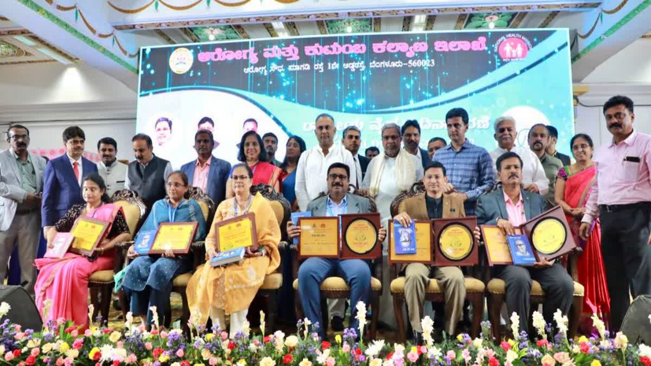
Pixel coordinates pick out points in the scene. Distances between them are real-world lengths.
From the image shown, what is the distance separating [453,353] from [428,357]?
8 centimetres

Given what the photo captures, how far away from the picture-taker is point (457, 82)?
246 inches

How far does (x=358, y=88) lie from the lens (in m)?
6.39

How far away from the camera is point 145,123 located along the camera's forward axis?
21.6ft

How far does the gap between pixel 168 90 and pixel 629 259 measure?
19.9 feet

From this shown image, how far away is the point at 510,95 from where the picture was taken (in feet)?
20.3

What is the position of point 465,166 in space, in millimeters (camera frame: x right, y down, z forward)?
(1157, -139, 3578)

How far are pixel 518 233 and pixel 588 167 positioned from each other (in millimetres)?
1209

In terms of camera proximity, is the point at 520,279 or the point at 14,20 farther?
the point at 14,20

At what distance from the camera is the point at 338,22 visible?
698cm

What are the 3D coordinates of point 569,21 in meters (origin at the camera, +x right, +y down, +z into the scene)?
(3.84, -2.53, 6.79)

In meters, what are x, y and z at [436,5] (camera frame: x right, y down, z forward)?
(1.52, -2.42, 5.89)

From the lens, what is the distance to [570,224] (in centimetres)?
342

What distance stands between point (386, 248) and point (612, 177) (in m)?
1.66

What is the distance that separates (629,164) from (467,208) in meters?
1.10

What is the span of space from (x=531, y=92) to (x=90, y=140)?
30.0 feet

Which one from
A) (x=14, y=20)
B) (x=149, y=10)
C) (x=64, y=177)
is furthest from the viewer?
(x=149, y=10)

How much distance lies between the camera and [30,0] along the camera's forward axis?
16.3 ft

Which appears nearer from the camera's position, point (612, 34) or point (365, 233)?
point (365, 233)

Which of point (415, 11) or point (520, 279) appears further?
point (415, 11)

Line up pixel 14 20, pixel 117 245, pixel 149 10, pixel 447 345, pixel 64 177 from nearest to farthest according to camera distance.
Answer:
pixel 447 345 → pixel 117 245 → pixel 64 177 → pixel 14 20 → pixel 149 10

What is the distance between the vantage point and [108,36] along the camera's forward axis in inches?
252

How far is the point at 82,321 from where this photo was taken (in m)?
3.14
